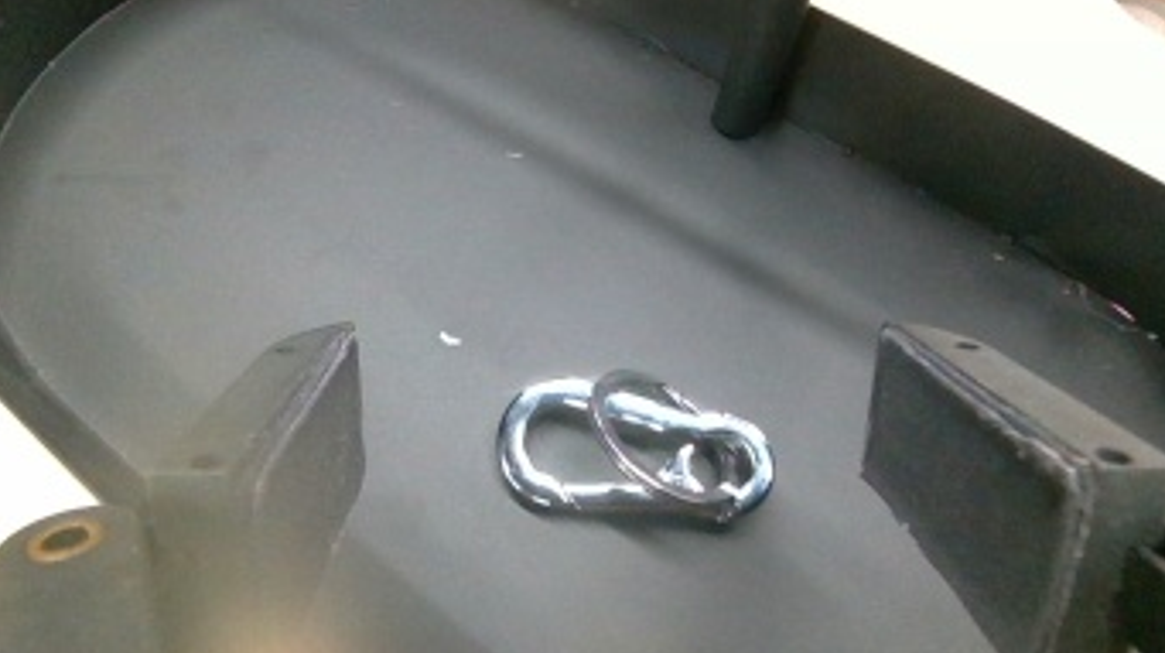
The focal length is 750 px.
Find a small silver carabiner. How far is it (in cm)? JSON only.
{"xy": [626, 401], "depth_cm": 14.2}
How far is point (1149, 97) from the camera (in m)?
0.191
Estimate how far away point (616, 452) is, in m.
0.138
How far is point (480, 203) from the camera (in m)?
0.165
